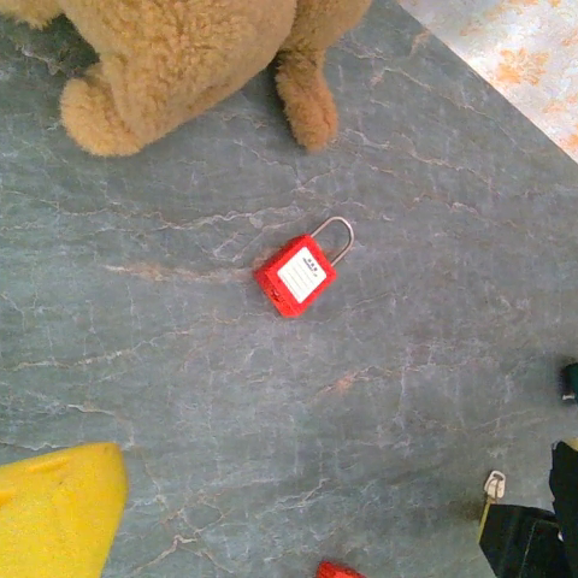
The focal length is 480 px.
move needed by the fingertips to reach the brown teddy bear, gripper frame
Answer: 2.6 inches to the left, 2.9 inches up, 5.7 inches forward.
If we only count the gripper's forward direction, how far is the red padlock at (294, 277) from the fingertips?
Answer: ~8.7 inches.
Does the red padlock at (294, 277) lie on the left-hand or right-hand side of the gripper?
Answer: Left.
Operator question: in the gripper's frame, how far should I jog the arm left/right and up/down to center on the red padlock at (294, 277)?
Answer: 1.1 inches to the left, 2.3 inches down.
